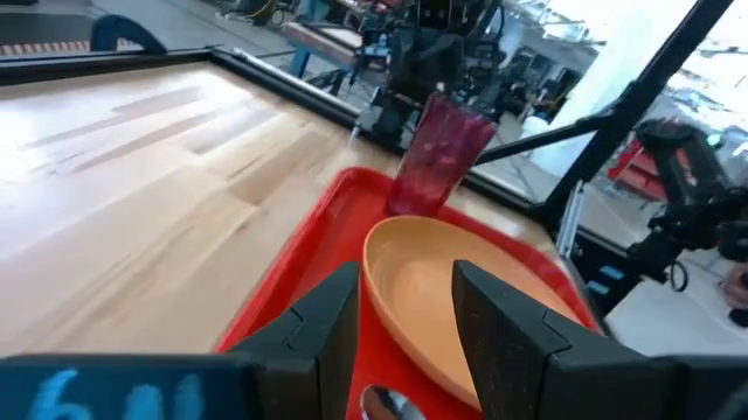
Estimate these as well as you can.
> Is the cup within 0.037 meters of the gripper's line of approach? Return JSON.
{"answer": false}
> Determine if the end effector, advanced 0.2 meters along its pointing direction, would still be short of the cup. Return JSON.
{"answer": true}
